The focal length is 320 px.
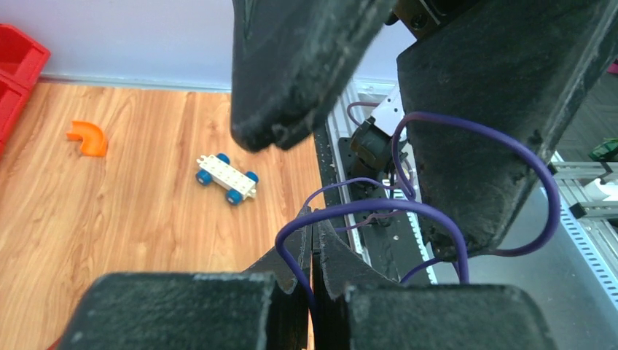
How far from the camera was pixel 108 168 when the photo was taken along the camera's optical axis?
1.736 feet

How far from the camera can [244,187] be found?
20.69 inches

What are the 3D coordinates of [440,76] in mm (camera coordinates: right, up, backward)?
(38, 31, -95)

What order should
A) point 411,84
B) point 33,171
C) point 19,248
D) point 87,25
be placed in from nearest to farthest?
point 411,84, point 19,248, point 33,171, point 87,25

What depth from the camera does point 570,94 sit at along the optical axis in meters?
0.07

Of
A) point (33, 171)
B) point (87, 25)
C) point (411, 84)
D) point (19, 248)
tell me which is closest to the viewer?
point (411, 84)

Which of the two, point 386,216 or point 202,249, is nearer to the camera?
point 202,249

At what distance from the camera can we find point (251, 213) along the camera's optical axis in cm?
53.3

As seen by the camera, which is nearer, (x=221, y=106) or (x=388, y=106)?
(x=388, y=106)

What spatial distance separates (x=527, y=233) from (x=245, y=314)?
29.01 inches

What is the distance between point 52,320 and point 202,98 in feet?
1.49

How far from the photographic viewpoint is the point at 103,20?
60.5 cm

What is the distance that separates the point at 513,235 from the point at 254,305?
0.71 meters

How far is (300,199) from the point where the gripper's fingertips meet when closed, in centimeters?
42.1

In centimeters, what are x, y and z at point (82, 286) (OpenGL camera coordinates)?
(-31.3, -14.6, -42.1)

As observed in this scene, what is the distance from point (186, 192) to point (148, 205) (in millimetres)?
61

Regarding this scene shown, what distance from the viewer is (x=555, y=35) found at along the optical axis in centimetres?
7.0

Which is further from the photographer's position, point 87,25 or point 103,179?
point 87,25

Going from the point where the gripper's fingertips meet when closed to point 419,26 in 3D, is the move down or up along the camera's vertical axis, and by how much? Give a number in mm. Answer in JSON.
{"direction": "up", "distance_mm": 69}

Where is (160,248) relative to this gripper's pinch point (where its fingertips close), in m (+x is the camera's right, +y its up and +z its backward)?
(-0.230, -0.088, -0.321)

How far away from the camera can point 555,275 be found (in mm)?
582

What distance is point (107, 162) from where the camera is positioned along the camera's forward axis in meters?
0.54

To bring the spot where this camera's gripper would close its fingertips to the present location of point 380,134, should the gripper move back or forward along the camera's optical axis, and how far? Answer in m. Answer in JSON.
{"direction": "forward", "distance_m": 0.346}

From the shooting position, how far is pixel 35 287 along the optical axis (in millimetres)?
410

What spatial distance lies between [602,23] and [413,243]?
52.1 centimetres

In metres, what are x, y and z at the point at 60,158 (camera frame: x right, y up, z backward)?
(-0.426, 0.032, -0.522)

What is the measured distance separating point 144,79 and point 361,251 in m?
0.61
